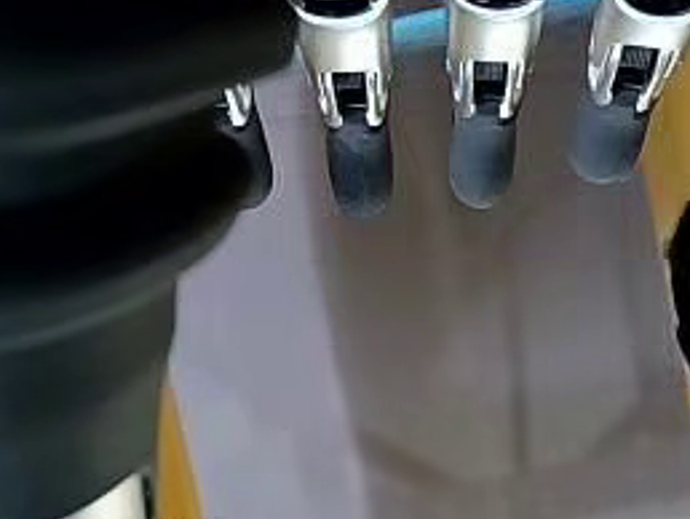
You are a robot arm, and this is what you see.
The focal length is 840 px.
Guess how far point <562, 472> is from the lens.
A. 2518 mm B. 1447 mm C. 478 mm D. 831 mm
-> D
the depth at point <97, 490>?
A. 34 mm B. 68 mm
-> B
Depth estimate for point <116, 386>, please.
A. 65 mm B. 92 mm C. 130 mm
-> A
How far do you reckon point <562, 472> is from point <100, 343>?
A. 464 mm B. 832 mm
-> B
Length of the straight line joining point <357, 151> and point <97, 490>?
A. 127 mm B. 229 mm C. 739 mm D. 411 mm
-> A
